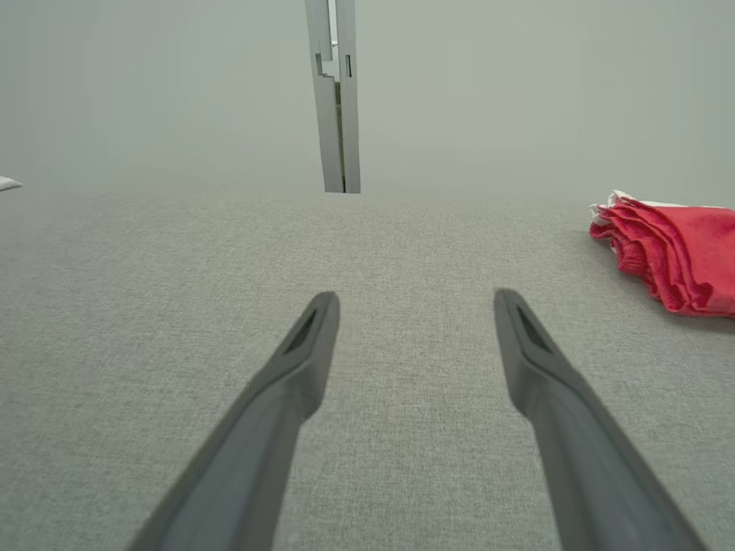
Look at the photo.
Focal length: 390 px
For this image, is the spot at pixel 576,20 less than 1000 millimeters away from the camera? Yes or no?
yes

Tell me the distance from the viewpoint to the spot at pixel 712,243.
297 millimeters

Given the spot at pixel 643,493 and the spot at pixel 164,268, return the one closer to the camera.
the spot at pixel 643,493

What's the distance between the spot at pixel 712,243 and the spot at pixel 164,268?
461 millimeters

